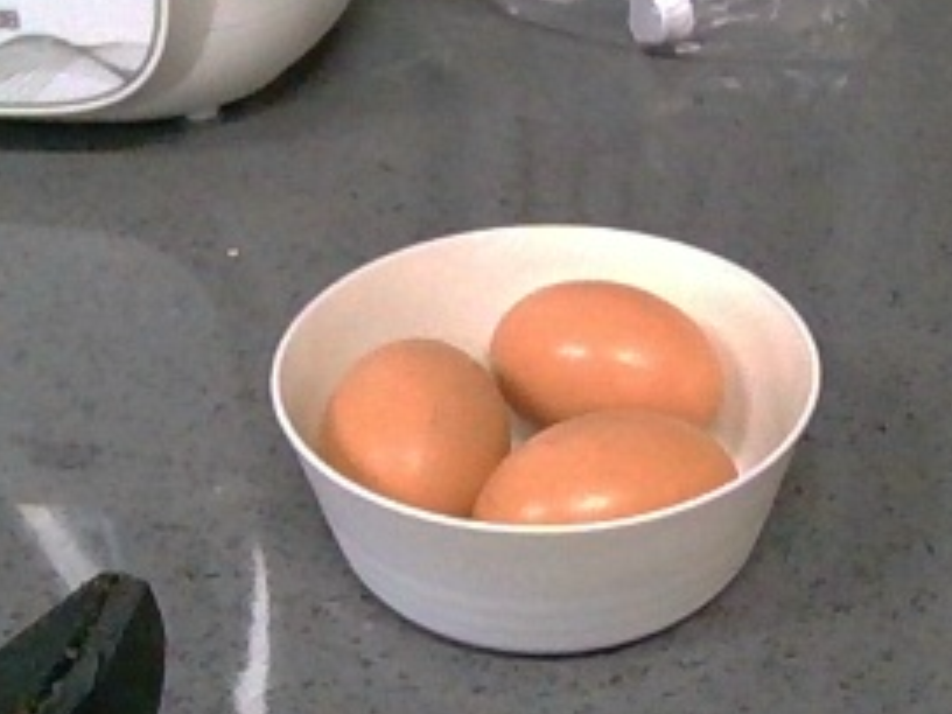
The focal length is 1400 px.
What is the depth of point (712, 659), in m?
0.292
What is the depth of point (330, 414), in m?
0.306
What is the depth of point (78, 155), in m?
0.511
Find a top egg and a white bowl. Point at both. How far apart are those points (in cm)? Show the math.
Top egg: at (589, 344), depth ~ 32.6 cm
White bowl: at (481, 582), depth ~ 27.2 cm
Offset in the image plane ~ 5.0 cm
Depth offset = 32.6 - 27.2 = 5.4 cm
Total distance = sqrt(offset in the image plane**2 + depth offset**2) = sqrt(5.0**2 + 5.4**2) = 7.4 cm
